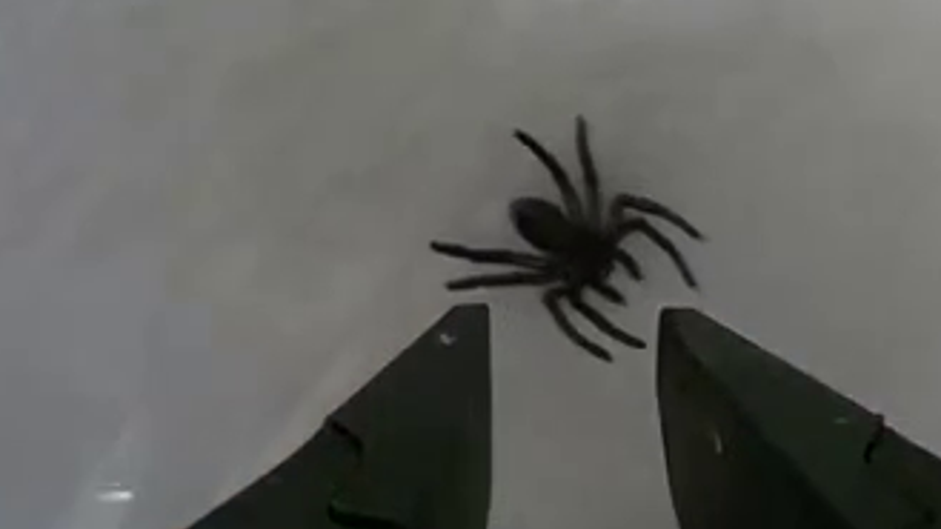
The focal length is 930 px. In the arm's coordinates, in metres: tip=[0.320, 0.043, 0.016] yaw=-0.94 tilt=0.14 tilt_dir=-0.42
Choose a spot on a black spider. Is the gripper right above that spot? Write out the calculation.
Black spider: at (567, 244)
Where the gripper would land: (546, 279)
Error right in the picture ≈ 0.003 m
Error up in the picture ≈ 0.005 m
Picture right, in the arm's axes = (cos(yaw), sin(yaw)) = (cos(-0.94), sin(-0.94)) = (0.590, -0.808)
Picture up, in the arm's axes = (-sin(yaw), cos(yaw)) = (0.808, 0.590)
Move = error right × picture right + error up × picture up = 0.003 × (0.590, -0.808) + 0.005 × (0.808, 0.590) = (0.006, 0.001) m
New position = tip + move = (0.320, 0.043) + (0.006, 0.001) = (0.326, 0.044) m
Length of the move = √(0.006² + 0.001²) = 0.006 m
Lined up (within 0.02 m)? 0.006 < 0.02, so yes
